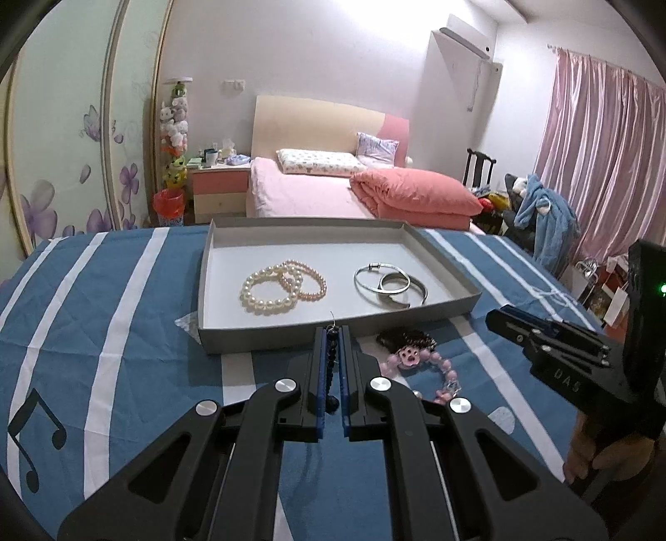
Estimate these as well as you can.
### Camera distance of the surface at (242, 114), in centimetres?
173.5 centimetres.

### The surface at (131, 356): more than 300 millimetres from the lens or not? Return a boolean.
False

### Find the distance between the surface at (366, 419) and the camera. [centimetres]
6.5 centimetres.

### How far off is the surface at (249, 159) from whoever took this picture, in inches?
74.2 inches.

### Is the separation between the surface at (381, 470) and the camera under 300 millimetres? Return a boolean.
True

